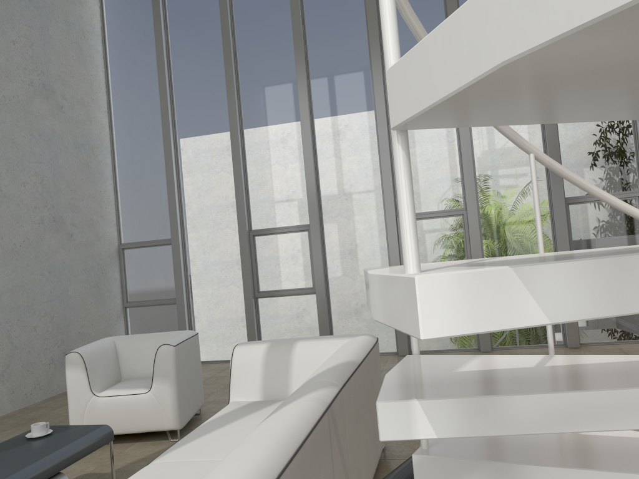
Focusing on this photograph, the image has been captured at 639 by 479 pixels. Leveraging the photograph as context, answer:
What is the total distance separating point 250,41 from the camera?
6940 mm

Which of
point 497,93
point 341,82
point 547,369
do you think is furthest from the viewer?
point 341,82

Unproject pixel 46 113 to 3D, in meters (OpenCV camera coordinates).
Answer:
(-3.05, -1.41, 6.18)

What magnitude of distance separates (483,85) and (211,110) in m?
6.98

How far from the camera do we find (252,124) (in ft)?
22.7

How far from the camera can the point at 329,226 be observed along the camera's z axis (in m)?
6.69

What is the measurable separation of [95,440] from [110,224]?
4651 mm

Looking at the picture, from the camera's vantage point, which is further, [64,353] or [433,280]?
[64,353]

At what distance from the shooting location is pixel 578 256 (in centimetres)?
60

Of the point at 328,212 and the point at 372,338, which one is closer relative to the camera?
the point at 372,338

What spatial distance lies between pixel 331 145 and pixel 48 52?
340 centimetres

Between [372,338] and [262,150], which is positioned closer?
[372,338]

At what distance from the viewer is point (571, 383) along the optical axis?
0.84m

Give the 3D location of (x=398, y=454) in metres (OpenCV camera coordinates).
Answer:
(0.47, 1.29, 3.32)

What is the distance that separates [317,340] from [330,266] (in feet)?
10.6

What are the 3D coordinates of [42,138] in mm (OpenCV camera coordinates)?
(-3044, -1113, 6072)

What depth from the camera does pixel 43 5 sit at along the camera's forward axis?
629 centimetres

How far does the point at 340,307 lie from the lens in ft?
21.8

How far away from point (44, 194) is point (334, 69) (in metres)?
3.60

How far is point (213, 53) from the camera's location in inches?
278

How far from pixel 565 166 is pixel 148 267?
5197 mm

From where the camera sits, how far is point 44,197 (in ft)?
19.8

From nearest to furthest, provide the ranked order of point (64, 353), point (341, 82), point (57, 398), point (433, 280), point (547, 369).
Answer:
point (433, 280) < point (547, 369) < point (57, 398) < point (64, 353) < point (341, 82)
